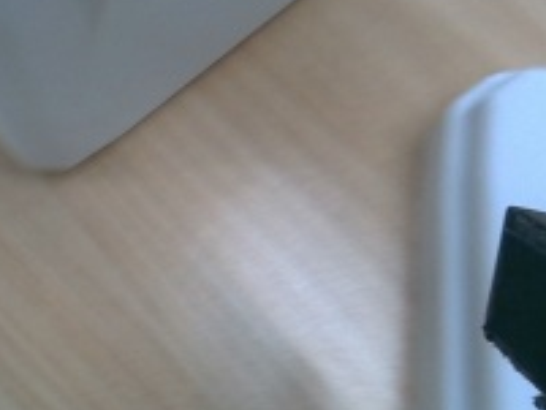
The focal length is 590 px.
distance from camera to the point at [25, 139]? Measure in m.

0.147m

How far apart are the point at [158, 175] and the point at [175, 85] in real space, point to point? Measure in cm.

2.7cm

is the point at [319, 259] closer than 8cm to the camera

nope

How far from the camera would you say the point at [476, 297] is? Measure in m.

0.152m

